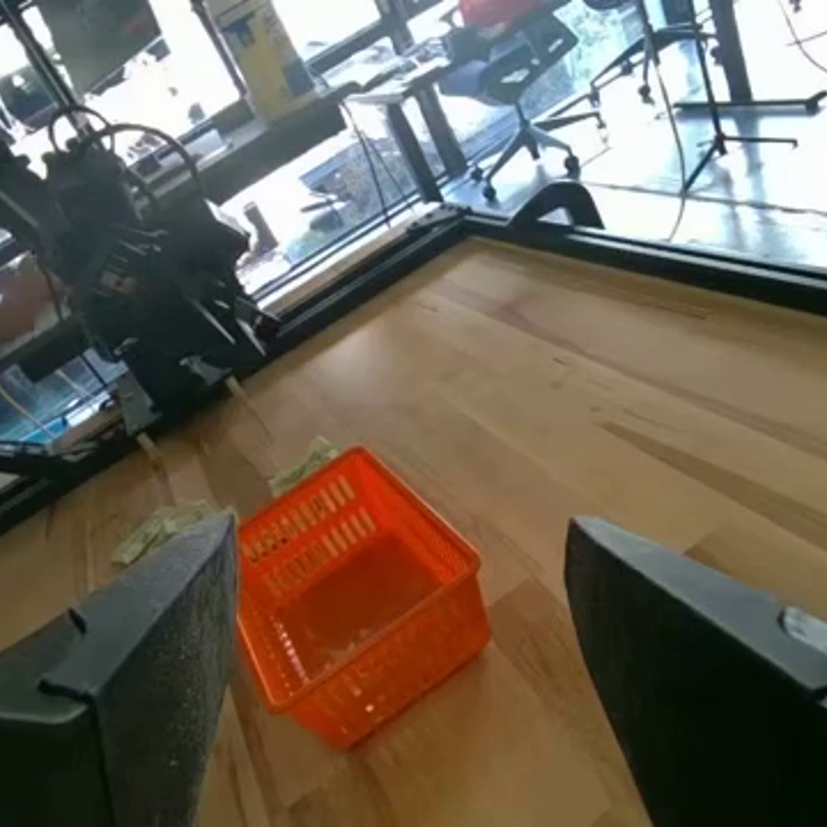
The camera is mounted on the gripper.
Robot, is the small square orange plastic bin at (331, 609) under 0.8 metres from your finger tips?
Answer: yes
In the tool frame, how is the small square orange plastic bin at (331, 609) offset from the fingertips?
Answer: left: 0.015 metres / down: 0.201 metres / forward: 0.270 metres
